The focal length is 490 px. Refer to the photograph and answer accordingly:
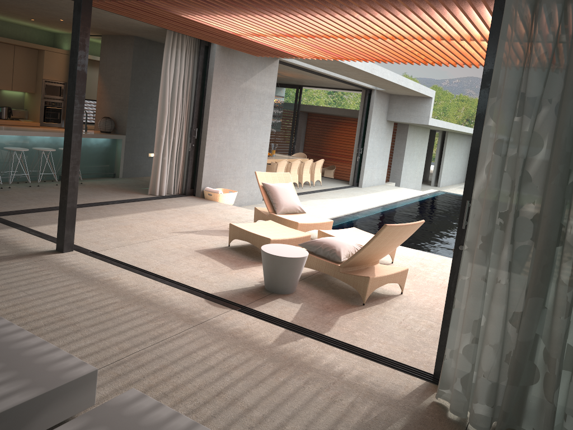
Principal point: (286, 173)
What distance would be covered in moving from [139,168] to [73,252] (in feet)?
19.0

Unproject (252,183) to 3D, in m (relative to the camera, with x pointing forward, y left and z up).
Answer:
(10.81, 0.75, -0.23)

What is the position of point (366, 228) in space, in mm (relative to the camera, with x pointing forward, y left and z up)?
(9920, -1600, -1108)

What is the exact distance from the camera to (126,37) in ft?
33.6

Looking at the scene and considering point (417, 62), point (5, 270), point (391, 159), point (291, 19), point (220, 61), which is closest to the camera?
point (5, 270)

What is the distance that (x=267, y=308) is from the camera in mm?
4384

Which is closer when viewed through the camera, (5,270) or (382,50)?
(5,270)

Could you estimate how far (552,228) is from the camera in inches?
106

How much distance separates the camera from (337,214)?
11044mm

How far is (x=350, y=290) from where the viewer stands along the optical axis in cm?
512

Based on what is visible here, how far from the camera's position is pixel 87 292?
165 inches

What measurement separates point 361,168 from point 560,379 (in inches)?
548

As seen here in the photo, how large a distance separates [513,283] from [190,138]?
718cm

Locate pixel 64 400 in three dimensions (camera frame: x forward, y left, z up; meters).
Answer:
(2.43, 1.09, -1.12)

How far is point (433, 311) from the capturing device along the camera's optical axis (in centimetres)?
481

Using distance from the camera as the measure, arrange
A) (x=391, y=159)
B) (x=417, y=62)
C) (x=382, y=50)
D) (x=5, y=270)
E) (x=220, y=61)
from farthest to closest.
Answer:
(x=391, y=159) > (x=220, y=61) > (x=417, y=62) > (x=382, y=50) > (x=5, y=270)

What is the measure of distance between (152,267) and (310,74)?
976 centimetres

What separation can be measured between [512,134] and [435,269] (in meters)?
3.80

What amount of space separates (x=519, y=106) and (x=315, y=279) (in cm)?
310

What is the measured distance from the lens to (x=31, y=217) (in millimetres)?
6452

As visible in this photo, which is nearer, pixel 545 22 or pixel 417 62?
pixel 545 22

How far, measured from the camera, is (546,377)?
8.97 feet

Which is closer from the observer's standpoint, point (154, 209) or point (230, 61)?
point (154, 209)
